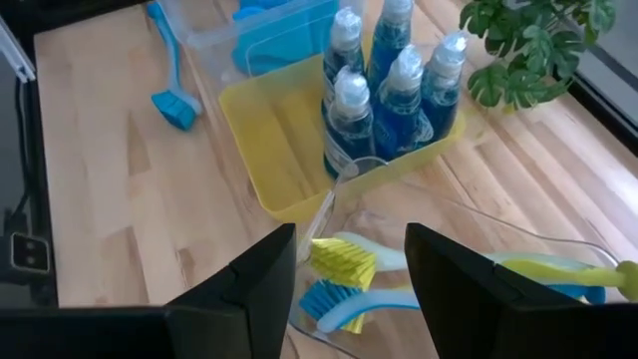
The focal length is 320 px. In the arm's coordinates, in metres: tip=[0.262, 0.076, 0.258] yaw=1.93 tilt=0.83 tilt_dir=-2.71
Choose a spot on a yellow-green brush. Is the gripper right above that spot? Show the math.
Yellow-green brush: at (343, 261)
Where the gripper would land: (354, 301)
Error right in the picture ≈ -0.008 m
Error up in the picture ≈ 0.029 m
Picture right, in the arm's axes = (cos(yaw), sin(yaw)) = (cos(1.93), sin(1.93)) = (-0.352, 0.936)
Picture up, in the arm's axes = (-sin(yaw), cos(yaw)) = (-0.936, -0.352)
Move = error right * picture right + error up * picture up = -0.008 * (-0.352, 0.936) + 0.029 * (-0.936, -0.352) = (-0.024, -0.018) m
Goal = tip + move = (0.262, 0.076) + (-0.024, -0.018) = (0.238, 0.058) m
Length of the move = sqrt((-0.024)^2 + (-0.018)^2) = 0.030 m
Lined up (within 0.02 m)? 0.030 >= 0.02, so no
